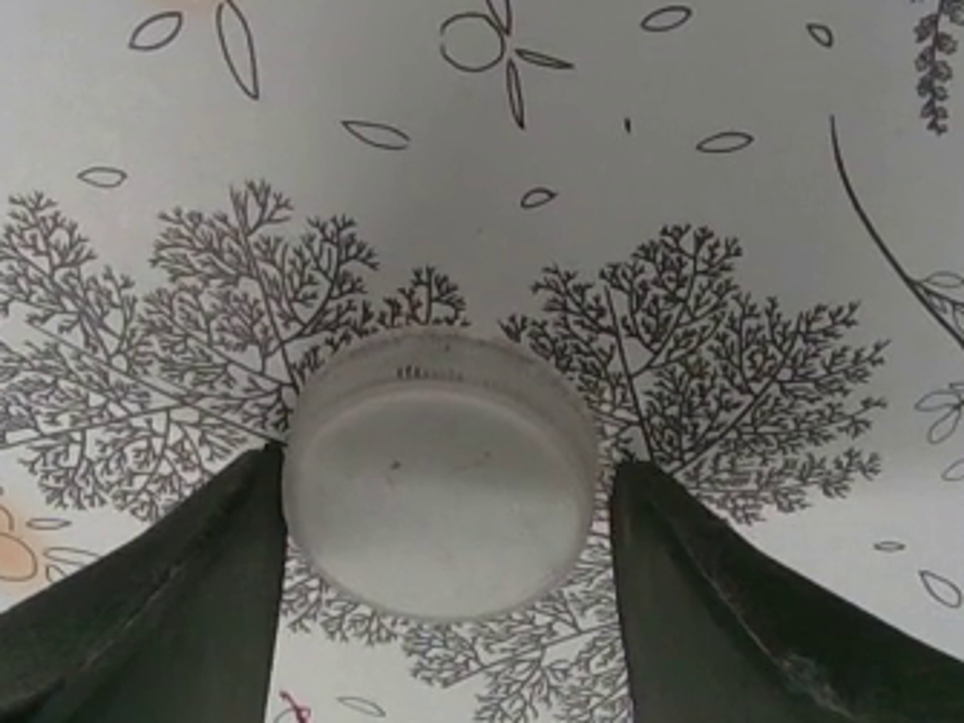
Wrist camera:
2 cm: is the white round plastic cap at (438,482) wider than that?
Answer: yes
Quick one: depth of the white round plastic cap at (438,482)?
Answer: about 13.4 cm
